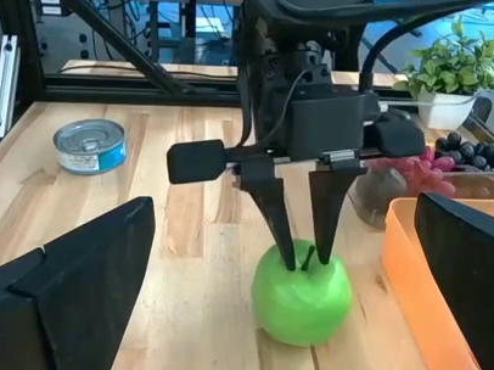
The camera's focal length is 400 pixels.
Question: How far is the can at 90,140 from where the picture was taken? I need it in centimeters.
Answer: 49.6 centimeters

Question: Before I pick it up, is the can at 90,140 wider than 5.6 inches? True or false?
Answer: false

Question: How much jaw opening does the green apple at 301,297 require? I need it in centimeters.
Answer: 7.6 centimeters

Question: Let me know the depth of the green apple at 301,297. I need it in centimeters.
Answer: 28.5 centimeters

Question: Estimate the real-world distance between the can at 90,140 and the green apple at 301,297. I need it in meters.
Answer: 0.341 meters

